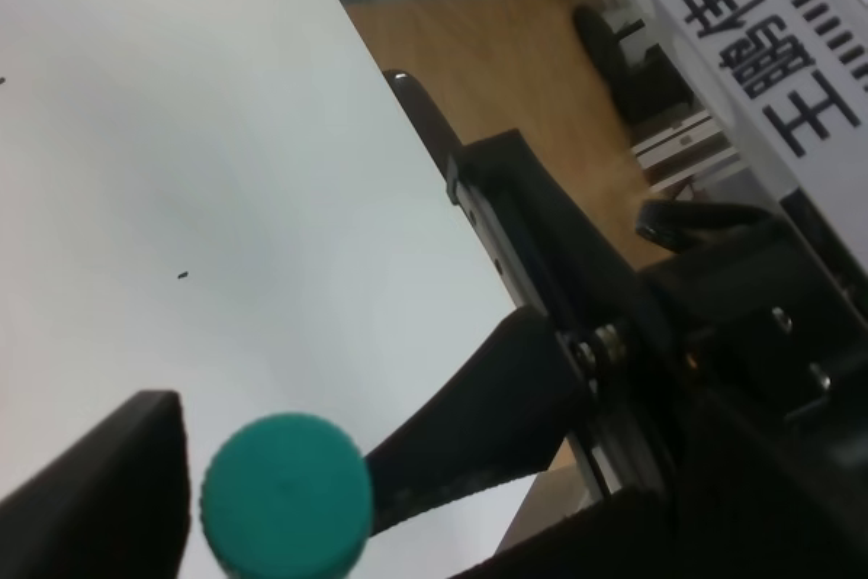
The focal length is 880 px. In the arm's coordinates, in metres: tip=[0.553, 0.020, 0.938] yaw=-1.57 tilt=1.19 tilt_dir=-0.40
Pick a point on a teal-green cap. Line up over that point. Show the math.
Teal-green cap: pixel (282, 517)
Spot straight below the gripper: below the picture
Offset right in the picture ≈ -0.028 m
Offset up in the picture ≈ -0.017 m (measured parallel to the ground, though from here the point appears above the landing spot)
Picture right, in the arm's axes = (cos(yaw), sin(yaw)) = (cos(-1.57), sin(-1.57)) = (0.001, -1.000)
Picture up, in the arm's axes = (-sin(yaw), cos(yaw)) = (1.000, 0.001)
Move = offset right × picture right + offset up × picture up = -0.028 × (0.001, -1.000) + (-0.017) × (1.000, 0.001) = (-0.017, 0.028) m
New position = tip + move = (0.553, 0.020) + (-0.017, 0.028) = (0.536, 0.048) m
Length of the move = √((-0.017)² + 0.028²) = 0.033 m
Lined up already (within 0.02 m)? 0.033 ≥ 0.02, so no
